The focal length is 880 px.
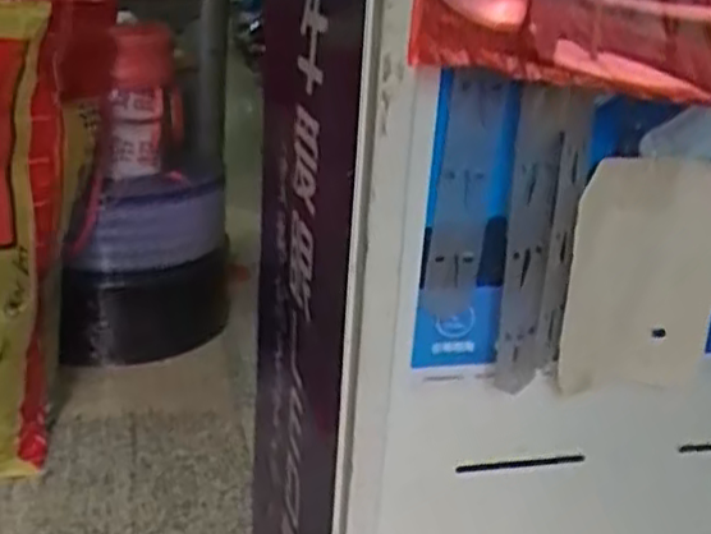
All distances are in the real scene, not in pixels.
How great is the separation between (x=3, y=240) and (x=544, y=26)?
119.6 centimetres

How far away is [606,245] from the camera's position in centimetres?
48.6

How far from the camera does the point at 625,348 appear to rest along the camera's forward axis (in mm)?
522

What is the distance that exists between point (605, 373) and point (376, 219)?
185mm

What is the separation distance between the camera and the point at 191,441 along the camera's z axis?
62.93 inches

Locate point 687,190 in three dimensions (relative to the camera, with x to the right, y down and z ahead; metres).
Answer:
(0.184, -0.042, 0.487)

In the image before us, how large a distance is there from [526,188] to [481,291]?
0.228ft

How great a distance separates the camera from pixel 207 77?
176.5cm

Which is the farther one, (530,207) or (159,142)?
(159,142)

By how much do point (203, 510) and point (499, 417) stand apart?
3.193 ft

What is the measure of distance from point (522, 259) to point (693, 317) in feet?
0.43

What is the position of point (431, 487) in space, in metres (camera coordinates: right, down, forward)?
(0.046, 0.134, 0.535)

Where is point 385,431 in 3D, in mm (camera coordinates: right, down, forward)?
(17, 94, 502)

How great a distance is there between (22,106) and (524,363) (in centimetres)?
86.6

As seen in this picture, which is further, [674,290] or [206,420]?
[206,420]

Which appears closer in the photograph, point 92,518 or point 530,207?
point 530,207

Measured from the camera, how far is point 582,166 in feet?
1.52

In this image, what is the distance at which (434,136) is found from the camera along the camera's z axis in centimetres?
44.2

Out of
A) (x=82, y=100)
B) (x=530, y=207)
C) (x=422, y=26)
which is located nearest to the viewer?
(x=422, y=26)

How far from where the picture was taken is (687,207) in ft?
1.61

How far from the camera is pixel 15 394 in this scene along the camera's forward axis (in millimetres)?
1451

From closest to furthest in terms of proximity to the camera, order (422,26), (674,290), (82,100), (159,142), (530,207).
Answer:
(422,26)
(530,207)
(674,290)
(82,100)
(159,142)

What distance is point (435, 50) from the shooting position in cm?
41.1
